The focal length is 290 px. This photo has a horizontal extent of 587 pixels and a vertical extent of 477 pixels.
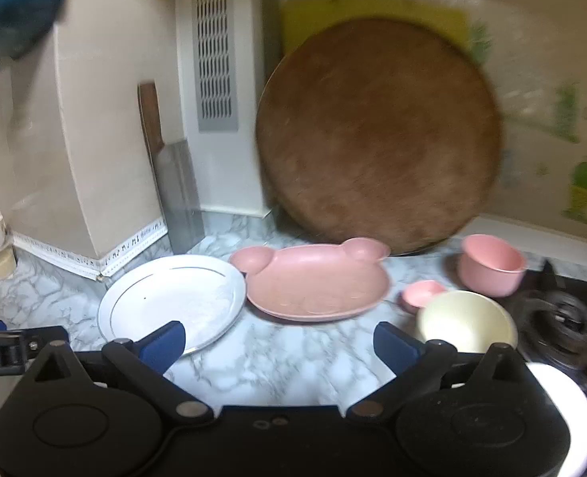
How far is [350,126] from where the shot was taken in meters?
0.40

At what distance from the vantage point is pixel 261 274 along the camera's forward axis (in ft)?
1.40

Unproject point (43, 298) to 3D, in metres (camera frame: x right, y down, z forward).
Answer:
(-0.444, 0.100, 0.382)

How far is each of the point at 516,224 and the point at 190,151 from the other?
65.4cm

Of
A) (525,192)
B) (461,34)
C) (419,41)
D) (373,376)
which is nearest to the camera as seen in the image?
(373,376)

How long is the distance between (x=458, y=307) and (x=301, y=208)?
284 mm

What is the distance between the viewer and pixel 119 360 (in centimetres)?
6.9

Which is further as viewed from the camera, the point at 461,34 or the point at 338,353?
the point at 461,34

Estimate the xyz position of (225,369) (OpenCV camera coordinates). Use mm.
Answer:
(-73, 142, 296)

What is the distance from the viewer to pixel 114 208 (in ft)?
1.22

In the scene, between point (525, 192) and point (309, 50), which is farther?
point (525, 192)

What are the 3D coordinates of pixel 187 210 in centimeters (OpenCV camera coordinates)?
(-18.9, -5.2, 50.7)

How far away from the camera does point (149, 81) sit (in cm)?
38.1

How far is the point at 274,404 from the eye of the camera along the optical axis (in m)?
0.26

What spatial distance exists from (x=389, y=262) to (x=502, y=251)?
0.20 metres

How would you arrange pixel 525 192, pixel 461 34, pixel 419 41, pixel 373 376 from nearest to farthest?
pixel 373 376 < pixel 419 41 < pixel 461 34 < pixel 525 192

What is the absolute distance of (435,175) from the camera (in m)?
0.40

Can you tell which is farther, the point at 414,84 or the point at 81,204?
the point at 414,84

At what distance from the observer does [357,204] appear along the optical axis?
0.46 meters

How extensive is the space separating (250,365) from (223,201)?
0.32 metres

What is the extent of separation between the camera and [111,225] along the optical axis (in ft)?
1.21

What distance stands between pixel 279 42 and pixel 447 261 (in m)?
0.49

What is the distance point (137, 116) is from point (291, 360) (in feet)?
1.32
